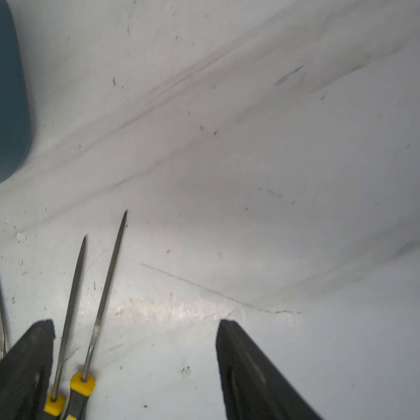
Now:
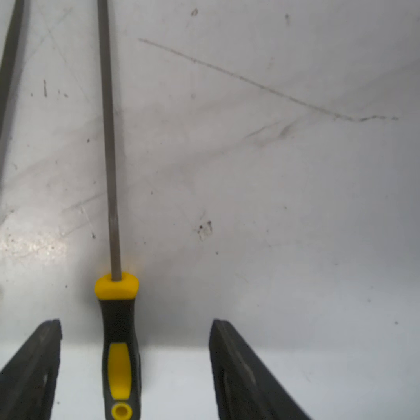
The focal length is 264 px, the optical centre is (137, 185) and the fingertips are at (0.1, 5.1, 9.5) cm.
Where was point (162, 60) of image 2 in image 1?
[153, 275]
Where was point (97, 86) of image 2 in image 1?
[120, 286]
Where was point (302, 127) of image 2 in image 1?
[239, 314]
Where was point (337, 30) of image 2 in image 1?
[250, 261]
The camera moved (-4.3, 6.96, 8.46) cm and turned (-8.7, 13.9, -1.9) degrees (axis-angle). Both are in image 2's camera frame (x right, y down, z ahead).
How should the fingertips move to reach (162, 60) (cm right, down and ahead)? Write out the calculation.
Match in image 1: (153, 275)
Lens distortion: small, but non-square pixels can throw off triangulation
Depth: about 9.5 cm
Right of the camera: about 0.9 cm
Down from the camera: about -4.2 cm
Offset = (right, down, depth) - fingertips = (0.9, -4.2, 9.5) - (0.1, 5.1, 9.5) = (0.8, -9.3, 0.0) cm
Between the fingers? no
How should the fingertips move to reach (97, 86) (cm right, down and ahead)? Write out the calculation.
Match in image 1: (120, 286)
Lens distortion: small, but non-square pixels can throw off triangulation
Depth: about 9.7 cm
Right of the camera: about -1.5 cm
Down from the camera: about -3.4 cm
Offset = (right, down, depth) - fingertips = (-1.5, -3.4, 9.7) - (0.1, 5.1, 9.5) = (-1.6, -8.5, 0.2) cm
Between the fingers? no
